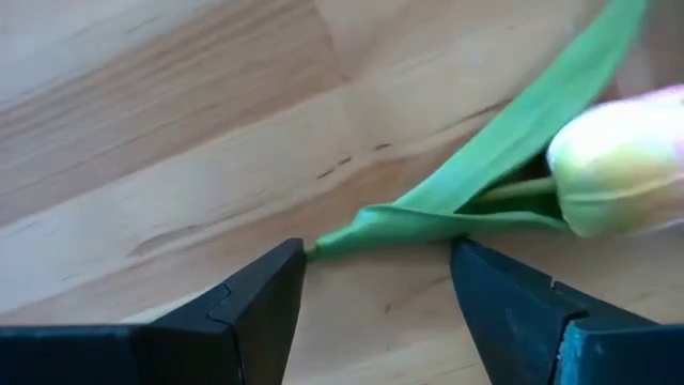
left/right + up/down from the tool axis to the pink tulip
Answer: Move 56 mm right and 31 mm up to align with the pink tulip.
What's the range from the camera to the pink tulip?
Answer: It's 85 mm away.
